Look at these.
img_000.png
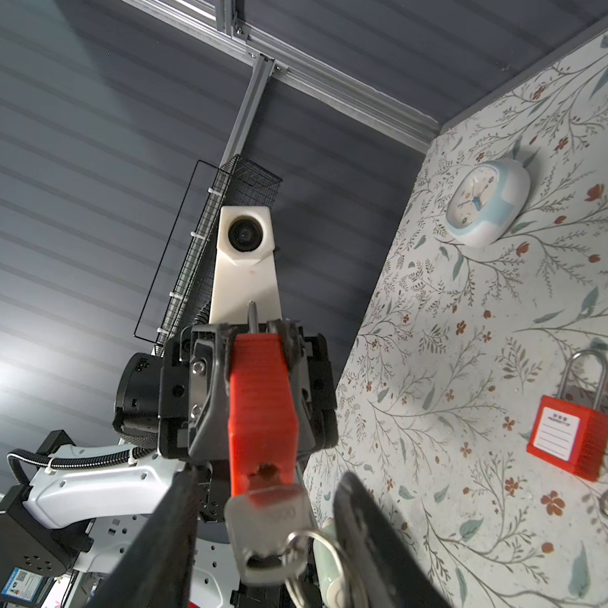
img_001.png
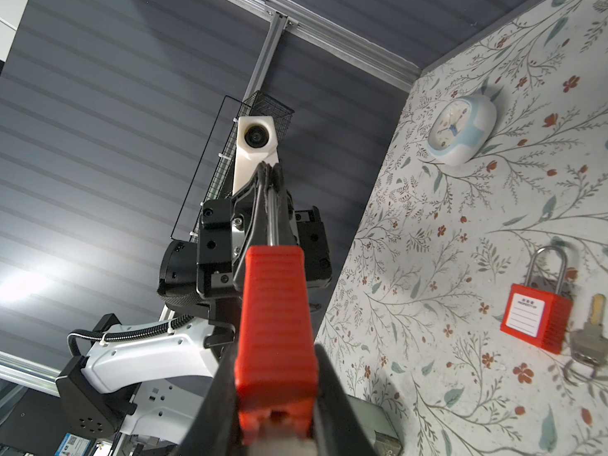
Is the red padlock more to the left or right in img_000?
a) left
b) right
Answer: b) right
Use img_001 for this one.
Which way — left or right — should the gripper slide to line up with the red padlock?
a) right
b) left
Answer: a) right
